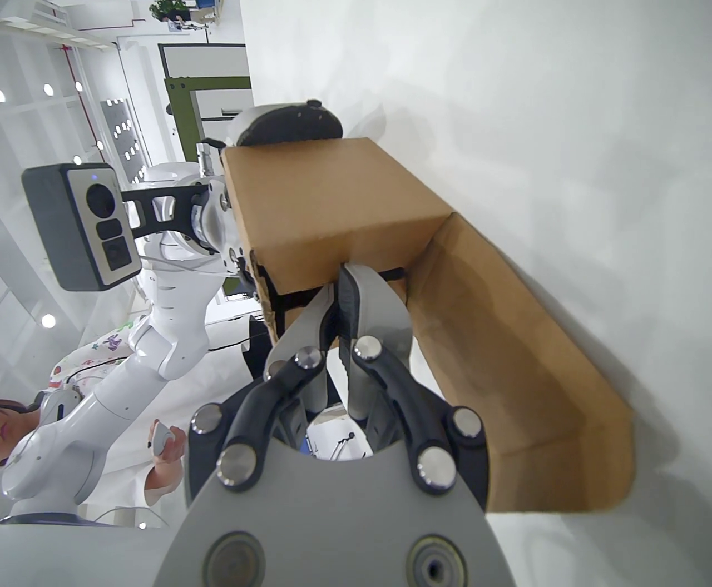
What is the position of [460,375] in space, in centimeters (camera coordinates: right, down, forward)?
(5.4, 4.6, 12.5)

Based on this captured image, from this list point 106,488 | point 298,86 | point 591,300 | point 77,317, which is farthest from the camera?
point 77,317

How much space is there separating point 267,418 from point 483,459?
2.10 inches

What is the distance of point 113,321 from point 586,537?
713.9 cm

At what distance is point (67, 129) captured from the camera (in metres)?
4.69

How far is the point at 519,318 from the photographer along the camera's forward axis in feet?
0.30

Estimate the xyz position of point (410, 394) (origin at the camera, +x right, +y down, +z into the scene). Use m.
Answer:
(0.016, 0.030, 0.069)

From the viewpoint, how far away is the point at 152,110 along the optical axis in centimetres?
513.2

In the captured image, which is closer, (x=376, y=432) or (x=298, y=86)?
(x=376, y=432)

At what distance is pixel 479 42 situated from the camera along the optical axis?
7.8 centimetres

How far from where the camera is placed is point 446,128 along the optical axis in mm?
101

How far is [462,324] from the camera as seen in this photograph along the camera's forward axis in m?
0.12

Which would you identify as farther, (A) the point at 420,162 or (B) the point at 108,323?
(B) the point at 108,323

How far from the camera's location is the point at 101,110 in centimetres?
500.8

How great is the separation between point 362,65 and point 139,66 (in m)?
7.19

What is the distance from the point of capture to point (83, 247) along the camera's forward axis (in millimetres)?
128

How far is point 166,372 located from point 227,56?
51.18 inches

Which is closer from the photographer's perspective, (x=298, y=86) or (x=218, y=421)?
(x=218, y=421)

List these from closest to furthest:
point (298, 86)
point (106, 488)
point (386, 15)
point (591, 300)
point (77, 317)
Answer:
point (591, 300) → point (386, 15) → point (298, 86) → point (106, 488) → point (77, 317)

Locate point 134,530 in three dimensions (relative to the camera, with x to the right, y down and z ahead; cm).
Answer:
(-31.5, 36.9, 34.5)

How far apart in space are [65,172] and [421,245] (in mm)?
179

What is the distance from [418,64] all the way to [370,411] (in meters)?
0.14

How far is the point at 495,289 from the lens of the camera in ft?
0.33
